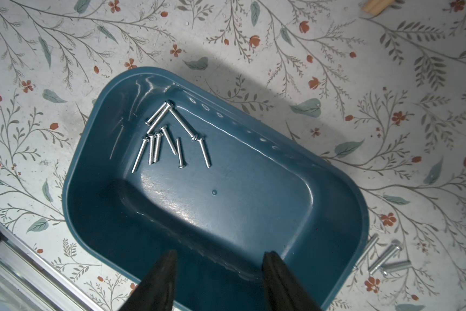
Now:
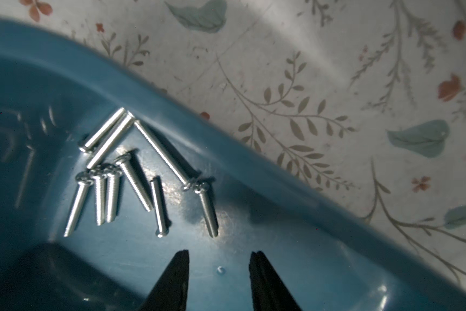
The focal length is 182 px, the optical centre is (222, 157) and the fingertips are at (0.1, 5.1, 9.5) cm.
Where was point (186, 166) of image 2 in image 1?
[192, 130]
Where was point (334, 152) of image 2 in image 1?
[266, 118]
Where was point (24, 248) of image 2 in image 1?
[111, 179]
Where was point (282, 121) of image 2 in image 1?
[237, 105]
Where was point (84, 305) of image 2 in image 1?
[137, 216]
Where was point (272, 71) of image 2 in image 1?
[230, 83]
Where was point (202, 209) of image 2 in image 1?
[201, 150]
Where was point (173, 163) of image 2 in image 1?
[187, 128]
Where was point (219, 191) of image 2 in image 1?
[209, 142]
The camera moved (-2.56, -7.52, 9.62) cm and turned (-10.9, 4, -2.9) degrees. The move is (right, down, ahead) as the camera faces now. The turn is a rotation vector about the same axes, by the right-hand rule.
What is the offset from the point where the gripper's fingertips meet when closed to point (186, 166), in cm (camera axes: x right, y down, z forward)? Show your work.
In image 1: (192, 130)
Lens distortion: small
Corrected for the turn = (192, 130) rotated by (10.9, -4, 2.9) degrees = (179, 91)
Parallax in y = 91 - 166 = -75 px
Pixels from centre = 91 - 157 = -66 px
Depth = (focal length × move down - pixels from centre × move ahead) / parallax = (182 × (-7.52) - (-66) × 9.62) / (-75) = (-1368.64 - (-634.92)) / (-75) = -733.72 / (-75) = 9.8 cm
Right of the camera = (x - centre x) × depth / focal length = (186 - 222) × 9.8 / 182 = -1.9 cm
Down from the camera = (y - centre y) × depth / focal length = (166 - 157) × 9.8 / 182 = 0.5 cm
Offset = (right, down, depth) - fingertips = (-1.9, 0.5, 9.8) - (0.1, 5.1, 9.5) = (-2.0, -4.6, 0.3) cm
Would closing now pinch that exact spot? no
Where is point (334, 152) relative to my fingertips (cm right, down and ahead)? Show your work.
In image 1: (266, 118)
Lens distortion: small
Corrected for the turn = (266, 118) rotated by (10.9, -4, 2.9) degrees = (258, 83)
Parallax in x = 258 - 334 = -76 px
Pixels from centre = 258 - 222 = 36 px
Depth = (focal length × move right - pixels from centre × move ahead) / parallax = (182 × (-2.56) - 36 × 9.62) / (-76) = (-465.92 - 346.32) / (-76) = -812.24 / (-76) = 10.7 cm
Right of the camera = (x - centre x) × depth / focal length = (334 - 222) × 10.7 / 182 = 6.6 cm
Down from the camera = (y - centre y) × depth / focal length = (152 - 157) × 10.7 / 182 = -0.3 cm
Offset = (right, down, depth) - fingertips = (6.6, -0.3, 10.7) - (0.1, 5.1, 9.5) = (6.5, -5.4, 1.2) cm
Would closing now pinch that exact spot? no
